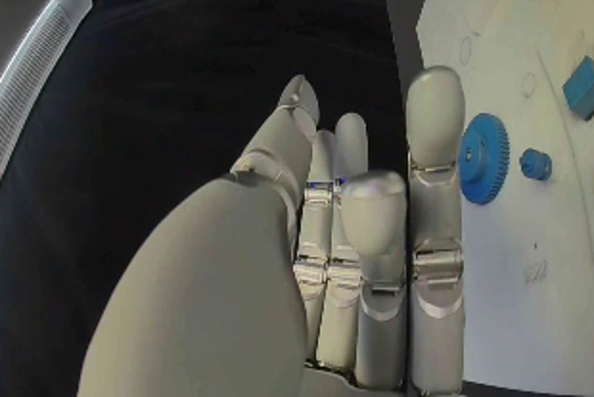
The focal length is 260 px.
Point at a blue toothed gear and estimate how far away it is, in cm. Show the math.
Pixel: (483, 144)
Endpoints: (483, 114), (483, 204)
Size in pixels = 204 − 114 = 90 px
Real size ≈ 5.8 cm
Distance from the camera = focal length × real size / size in pixels = 260 × 5.8 / 90 = 16.8 cm
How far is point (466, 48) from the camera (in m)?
0.190
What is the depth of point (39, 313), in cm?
71.2
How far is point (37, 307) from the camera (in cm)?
72.1
